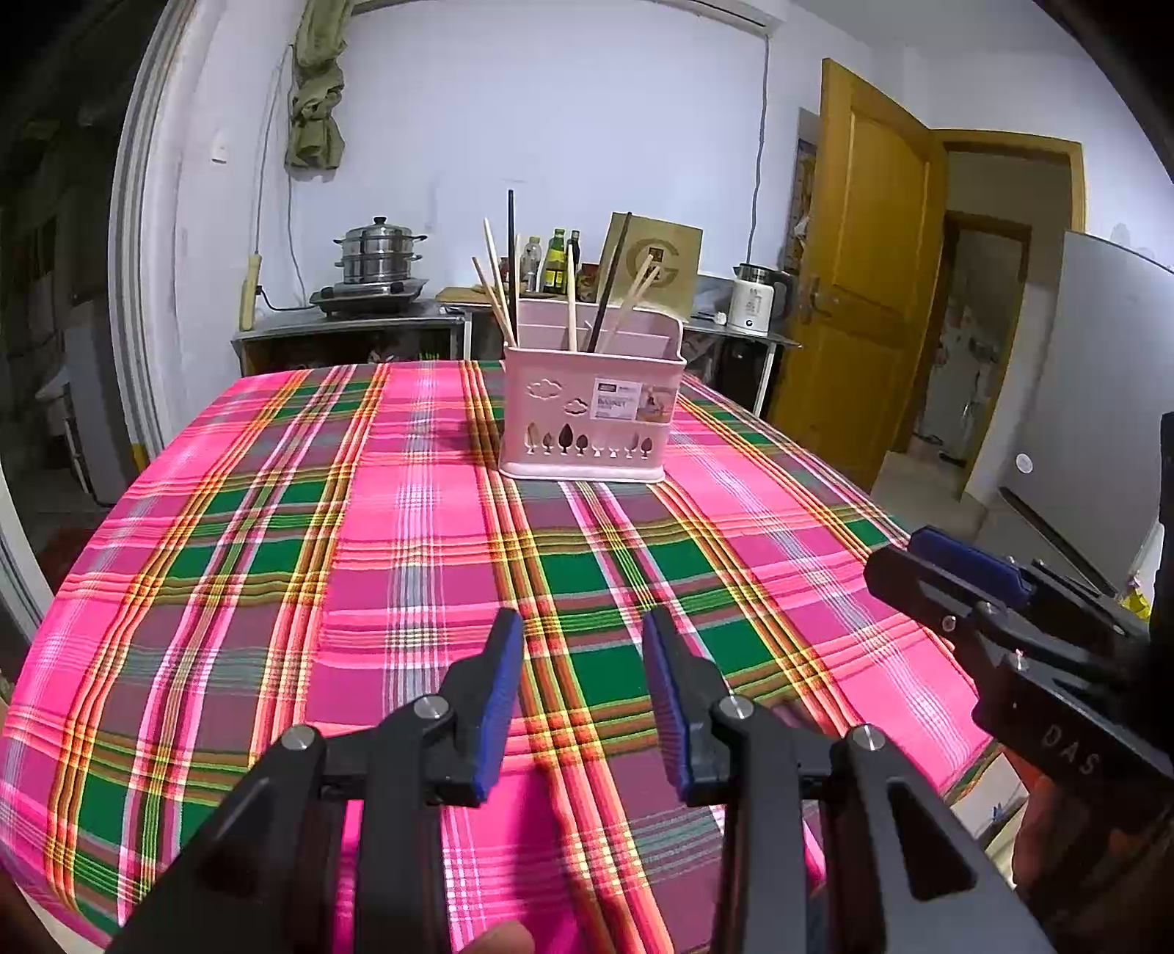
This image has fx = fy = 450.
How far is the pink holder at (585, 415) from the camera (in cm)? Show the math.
Actual size ≈ 13.8 cm
Opposite edges: (505, 387), (676, 396)
Size in pixels = √((676 - 505)² + (396 - 387)²) = 171 px
Depth = focal length · actual size / size in pixels = 450 · 13.8 / 171 = 36.3 cm
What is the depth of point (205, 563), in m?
0.23
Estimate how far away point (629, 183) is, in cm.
140.6
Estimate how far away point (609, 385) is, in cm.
34.7
